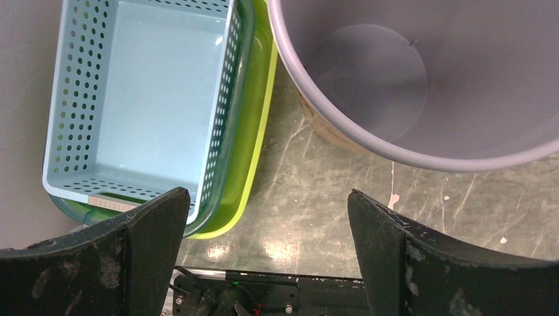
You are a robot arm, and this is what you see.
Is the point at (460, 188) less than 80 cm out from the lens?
Yep.
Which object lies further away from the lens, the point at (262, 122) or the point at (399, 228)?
The point at (262, 122).
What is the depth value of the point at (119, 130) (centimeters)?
43.2 cm.
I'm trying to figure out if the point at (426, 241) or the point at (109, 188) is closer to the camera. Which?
The point at (426, 241).
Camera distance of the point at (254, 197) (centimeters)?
45.6 cm.
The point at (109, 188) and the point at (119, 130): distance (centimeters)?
9.3 cm.
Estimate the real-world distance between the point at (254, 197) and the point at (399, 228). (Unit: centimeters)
37.5 cm.
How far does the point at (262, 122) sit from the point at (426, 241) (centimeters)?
31.1 cm.
